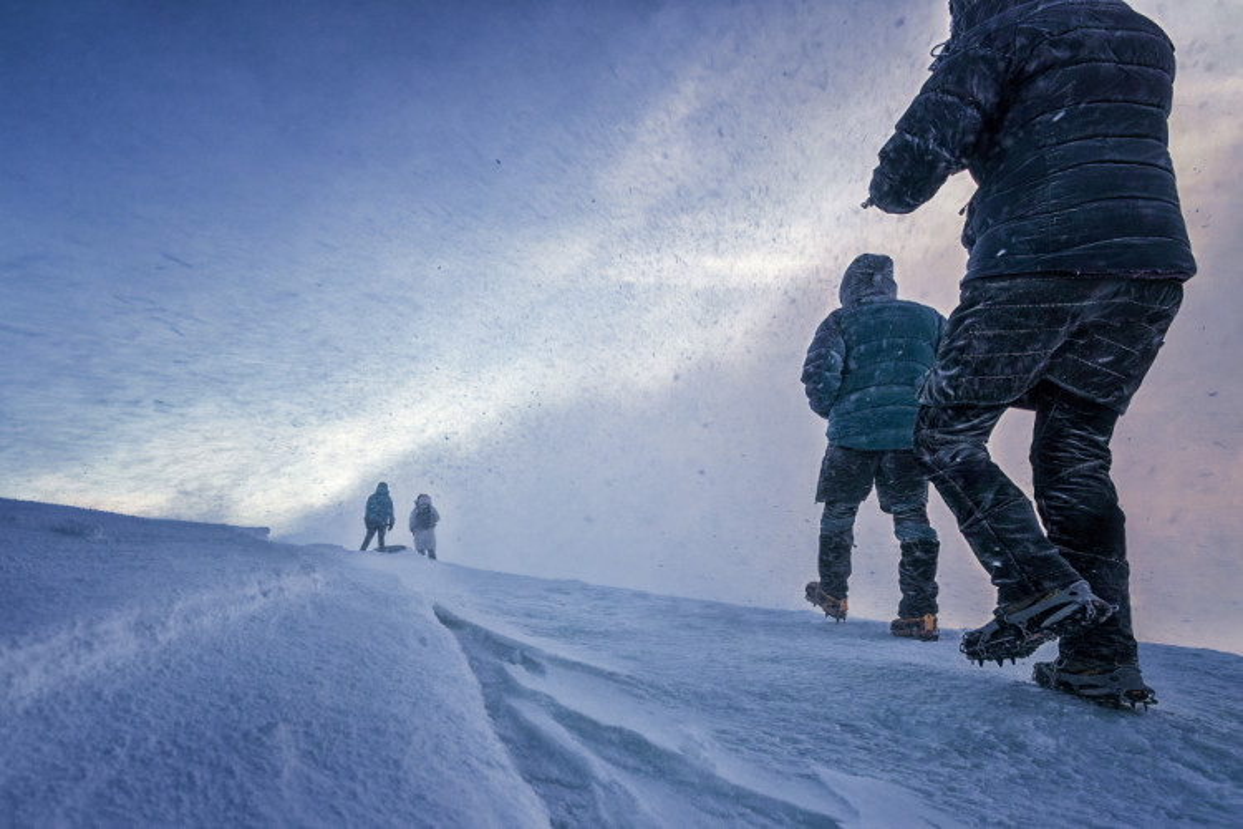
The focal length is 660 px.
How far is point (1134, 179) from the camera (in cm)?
141.6
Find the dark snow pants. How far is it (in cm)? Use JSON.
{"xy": [1071, 433], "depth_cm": 150.5}
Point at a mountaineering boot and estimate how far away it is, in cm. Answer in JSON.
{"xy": [1035, 624], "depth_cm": 136.1}
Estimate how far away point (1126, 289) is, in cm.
140.6
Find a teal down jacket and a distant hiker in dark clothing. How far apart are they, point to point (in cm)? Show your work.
Teal down jacket: at (870, 360), depth: about 296.4 cm
Distant hiker in dark clothing: at (875, 436), depth: about 285.5 cm
Gap in the image plane: about 33.7 cm
Depth gap = 296.4 - 285.5 = 10.9 cm
Total distance = sqrt(gap in the image plane^2 + depth gap^2) = sqrt(33.7^2 + 10.9^2) = 35.4 cm
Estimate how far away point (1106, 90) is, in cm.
145.4
